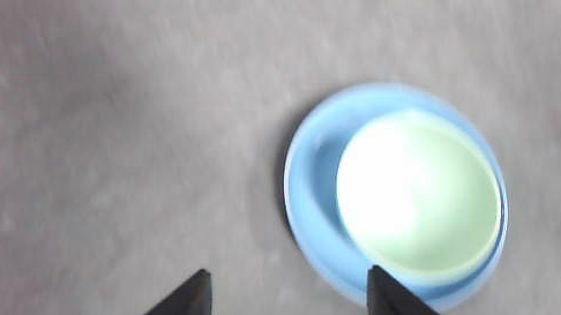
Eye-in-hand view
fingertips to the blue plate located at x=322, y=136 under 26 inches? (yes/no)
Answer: Yes
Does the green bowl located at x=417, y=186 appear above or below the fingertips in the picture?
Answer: The green bowl located at x=417, y=186 appears above the fingertips in the picture.
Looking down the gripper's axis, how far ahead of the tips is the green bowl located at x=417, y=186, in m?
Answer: It's 0.335 meters.
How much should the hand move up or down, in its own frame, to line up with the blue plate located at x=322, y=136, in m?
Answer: It's 0.075 meters down in the gripper's frame.
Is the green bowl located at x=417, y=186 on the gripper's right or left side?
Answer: Right, as far as I can tell.
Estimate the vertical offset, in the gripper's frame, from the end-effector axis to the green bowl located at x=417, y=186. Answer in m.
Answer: Go 0.121 meters down.
